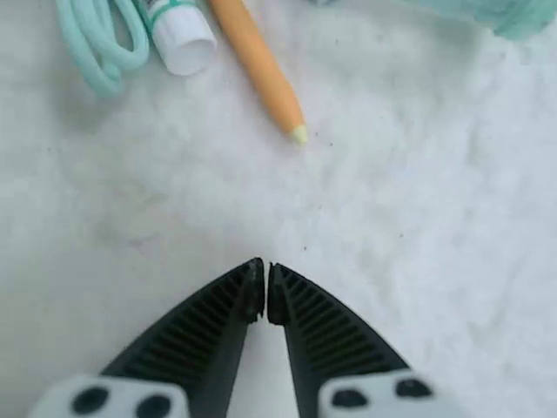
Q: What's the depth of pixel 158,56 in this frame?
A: 5.6 inches
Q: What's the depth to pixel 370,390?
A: 2.9 inches
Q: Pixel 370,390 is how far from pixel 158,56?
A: 5.1 inches
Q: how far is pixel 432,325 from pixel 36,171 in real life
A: 5.7 inches
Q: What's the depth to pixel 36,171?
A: 5.4 inches
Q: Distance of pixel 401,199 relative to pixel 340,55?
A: 2.2 inches
